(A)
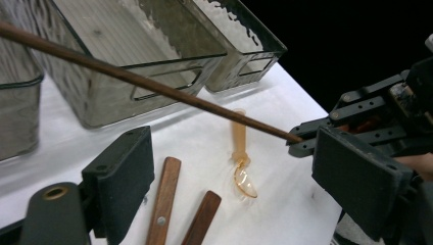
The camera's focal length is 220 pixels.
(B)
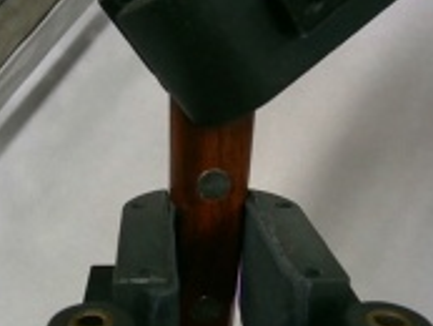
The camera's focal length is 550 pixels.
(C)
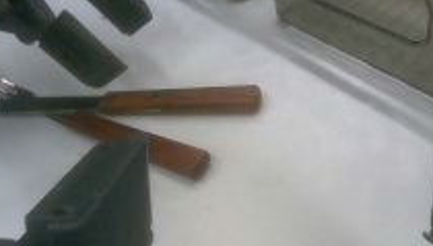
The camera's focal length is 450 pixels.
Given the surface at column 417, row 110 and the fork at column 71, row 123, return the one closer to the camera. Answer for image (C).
surface at column 417, row 110

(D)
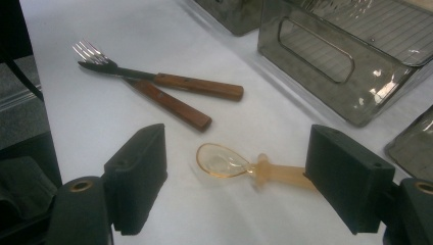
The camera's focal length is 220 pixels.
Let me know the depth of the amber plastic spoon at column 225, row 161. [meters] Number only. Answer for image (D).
0.19

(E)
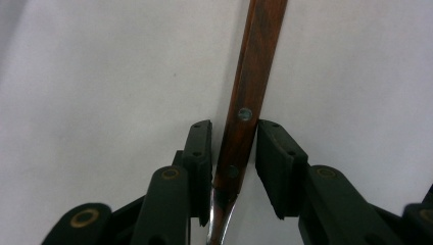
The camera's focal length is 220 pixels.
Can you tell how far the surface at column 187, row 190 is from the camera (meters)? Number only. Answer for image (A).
0.21

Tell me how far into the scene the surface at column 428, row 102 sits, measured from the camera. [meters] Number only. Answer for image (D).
0.22

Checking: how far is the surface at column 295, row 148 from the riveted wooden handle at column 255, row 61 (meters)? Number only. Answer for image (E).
0.04

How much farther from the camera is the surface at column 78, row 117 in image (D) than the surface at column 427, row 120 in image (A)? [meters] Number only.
0.05

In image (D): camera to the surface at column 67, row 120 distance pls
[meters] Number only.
0.23

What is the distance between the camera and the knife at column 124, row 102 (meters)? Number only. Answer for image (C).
0.27

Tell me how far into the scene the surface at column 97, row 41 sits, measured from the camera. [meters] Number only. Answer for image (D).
0.30

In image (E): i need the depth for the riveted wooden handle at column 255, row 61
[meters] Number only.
0.09

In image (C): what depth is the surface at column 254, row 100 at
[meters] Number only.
0.25

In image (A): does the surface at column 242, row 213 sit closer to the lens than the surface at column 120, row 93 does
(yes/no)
no

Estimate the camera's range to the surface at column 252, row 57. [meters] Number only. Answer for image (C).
0.29

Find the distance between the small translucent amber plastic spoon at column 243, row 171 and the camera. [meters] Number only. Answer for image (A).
0.26

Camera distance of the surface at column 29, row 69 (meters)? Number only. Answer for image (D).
1.22

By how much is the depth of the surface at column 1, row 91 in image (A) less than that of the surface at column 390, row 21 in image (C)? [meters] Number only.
0.14

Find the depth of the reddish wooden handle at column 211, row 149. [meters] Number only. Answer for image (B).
0.08

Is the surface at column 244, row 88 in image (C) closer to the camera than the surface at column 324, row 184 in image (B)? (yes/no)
no

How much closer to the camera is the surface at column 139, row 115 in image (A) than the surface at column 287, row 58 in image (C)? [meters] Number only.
0.04

